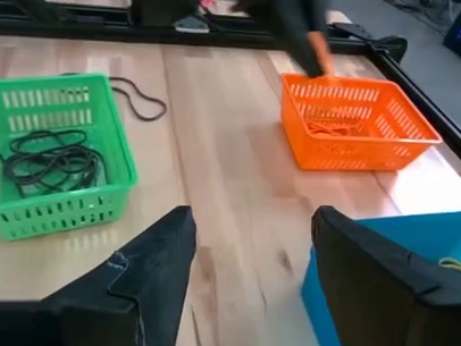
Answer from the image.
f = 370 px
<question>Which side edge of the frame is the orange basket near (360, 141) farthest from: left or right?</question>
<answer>Left.</answer>
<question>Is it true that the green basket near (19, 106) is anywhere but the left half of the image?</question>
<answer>No.</answer>
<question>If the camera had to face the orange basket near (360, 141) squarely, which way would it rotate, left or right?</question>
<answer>Right.</answer>
